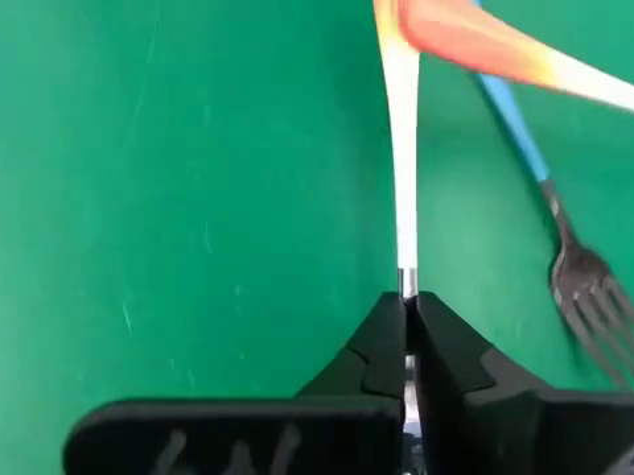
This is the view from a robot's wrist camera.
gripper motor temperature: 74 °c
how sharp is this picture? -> a bit soft and blurry
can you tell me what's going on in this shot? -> a black gripper is over a white-handled utensil on a scratched green surface, with an orange and white handle and a blue-handled fork nearby.
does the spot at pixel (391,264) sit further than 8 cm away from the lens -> Yes.
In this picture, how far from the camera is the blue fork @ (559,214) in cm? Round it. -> 14
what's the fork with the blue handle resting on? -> the blue-handled fork is lying on a green surface.
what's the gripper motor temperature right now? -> 74 °c
